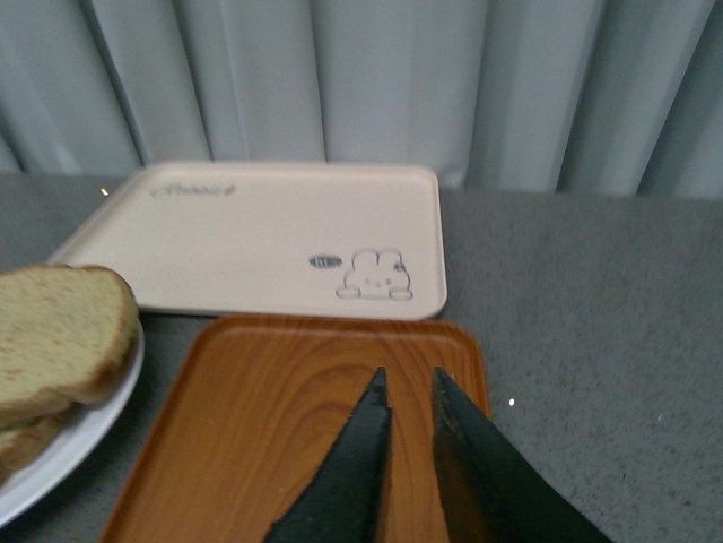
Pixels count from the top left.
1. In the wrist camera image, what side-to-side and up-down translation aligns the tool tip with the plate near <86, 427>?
Left 7.2in; down 6.0in.
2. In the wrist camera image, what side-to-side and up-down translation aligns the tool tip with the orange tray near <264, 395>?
Left 3.1in; down 6.6in.
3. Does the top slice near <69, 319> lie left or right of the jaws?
Left.
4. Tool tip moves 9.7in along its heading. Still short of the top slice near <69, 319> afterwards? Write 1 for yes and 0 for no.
0
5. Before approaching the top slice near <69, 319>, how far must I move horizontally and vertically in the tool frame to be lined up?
Left 7.9in; down 4.0in.
